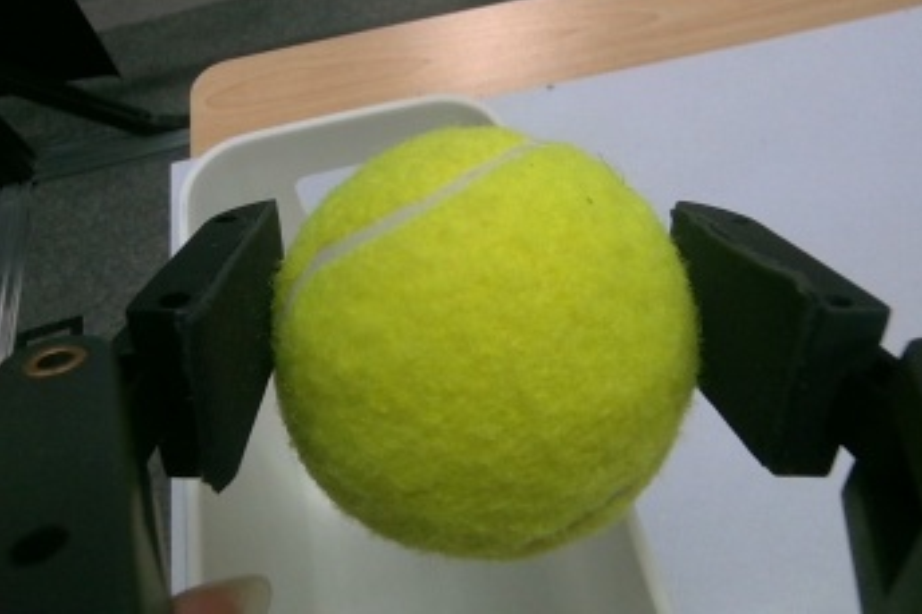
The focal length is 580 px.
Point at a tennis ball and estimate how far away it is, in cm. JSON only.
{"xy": [486, 317], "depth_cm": 7.6}
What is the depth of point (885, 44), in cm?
30.8
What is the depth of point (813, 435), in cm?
8.1
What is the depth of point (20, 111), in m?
1.33
